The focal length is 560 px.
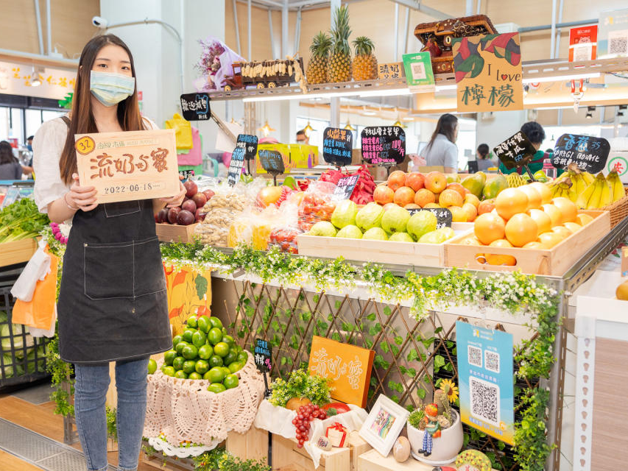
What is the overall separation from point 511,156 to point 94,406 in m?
2.27

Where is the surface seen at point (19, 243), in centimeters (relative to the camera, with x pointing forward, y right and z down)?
(394, -205, 5)

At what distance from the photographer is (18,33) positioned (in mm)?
8237

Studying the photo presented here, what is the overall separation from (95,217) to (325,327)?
111 centimetres

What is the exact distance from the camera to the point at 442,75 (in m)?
2.97

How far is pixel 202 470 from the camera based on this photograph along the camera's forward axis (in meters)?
2.59

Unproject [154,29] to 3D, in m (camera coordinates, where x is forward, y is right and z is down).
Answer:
(6.58, -1.86, -2.40)

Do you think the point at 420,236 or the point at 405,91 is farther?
the point at 405,91

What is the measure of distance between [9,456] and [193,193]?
1.75 metres

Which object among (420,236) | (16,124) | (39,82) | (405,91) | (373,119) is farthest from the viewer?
(373,119)

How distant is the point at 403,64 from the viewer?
3.12 m

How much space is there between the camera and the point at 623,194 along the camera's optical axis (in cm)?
312

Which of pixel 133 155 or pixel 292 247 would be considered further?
pixel 292 247

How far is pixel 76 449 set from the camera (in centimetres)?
316

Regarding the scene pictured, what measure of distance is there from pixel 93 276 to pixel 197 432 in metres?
0.88

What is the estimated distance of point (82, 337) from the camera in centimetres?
203

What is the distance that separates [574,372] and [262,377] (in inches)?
54.3

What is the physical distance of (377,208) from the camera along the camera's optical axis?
2437 millimetres

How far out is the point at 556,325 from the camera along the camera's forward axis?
5.79 feet

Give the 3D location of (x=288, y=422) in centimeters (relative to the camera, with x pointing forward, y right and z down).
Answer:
(238, -11, 79)

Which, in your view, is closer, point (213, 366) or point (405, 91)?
point (213, 366)

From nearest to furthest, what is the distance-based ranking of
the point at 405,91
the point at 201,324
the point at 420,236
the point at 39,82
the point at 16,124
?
the point at 420,236 → the point at 201,324 → the point at 405,91 → the point at 39,82 → the point at 16,124

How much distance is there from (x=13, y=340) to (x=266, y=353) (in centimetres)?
215
